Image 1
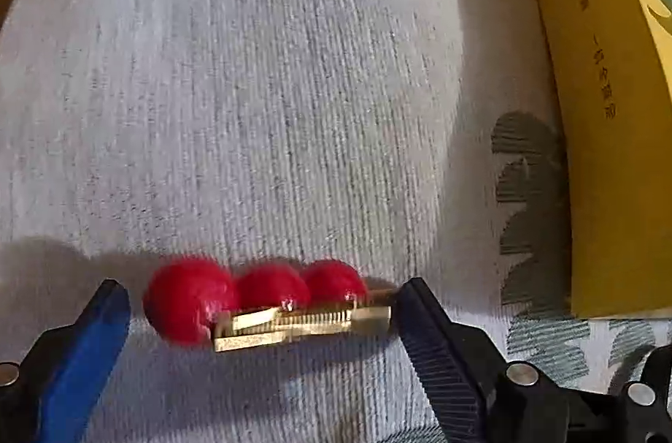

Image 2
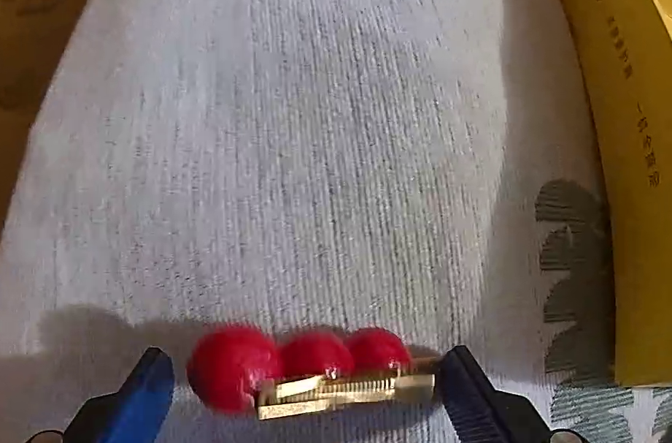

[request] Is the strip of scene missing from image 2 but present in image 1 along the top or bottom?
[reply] bottom
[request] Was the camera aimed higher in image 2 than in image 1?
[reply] yes
